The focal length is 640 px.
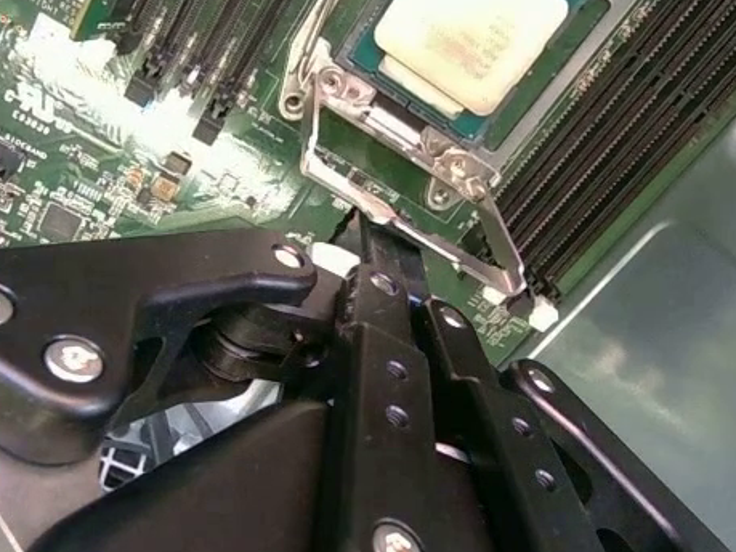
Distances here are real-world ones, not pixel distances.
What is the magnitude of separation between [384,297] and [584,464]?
0.04 m

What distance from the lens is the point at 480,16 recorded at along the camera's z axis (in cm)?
17.4

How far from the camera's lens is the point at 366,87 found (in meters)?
0.18

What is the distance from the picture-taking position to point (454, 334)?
0.416 feet

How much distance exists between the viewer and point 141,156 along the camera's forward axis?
0.633ft

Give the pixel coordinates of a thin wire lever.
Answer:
(493, 236)

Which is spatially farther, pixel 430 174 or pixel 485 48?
pixel 430 174

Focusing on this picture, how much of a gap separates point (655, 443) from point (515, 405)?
3.83 inches

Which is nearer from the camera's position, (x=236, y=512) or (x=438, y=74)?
(x=236, y=512)

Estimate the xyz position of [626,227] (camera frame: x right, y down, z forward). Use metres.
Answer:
(0.087, -0.017, 0.220)

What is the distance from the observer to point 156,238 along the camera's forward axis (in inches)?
3.84

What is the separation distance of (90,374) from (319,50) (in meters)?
0.14

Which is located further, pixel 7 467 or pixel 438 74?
pixel 438 74

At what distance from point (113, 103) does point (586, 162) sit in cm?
14.7

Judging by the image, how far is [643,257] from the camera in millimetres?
214

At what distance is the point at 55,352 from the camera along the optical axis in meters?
0.07

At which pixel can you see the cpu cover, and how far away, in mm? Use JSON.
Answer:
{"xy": [408, 137], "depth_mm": 193}

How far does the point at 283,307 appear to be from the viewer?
11.0cm

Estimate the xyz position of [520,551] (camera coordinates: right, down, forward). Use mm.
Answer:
(18, 32, 75)
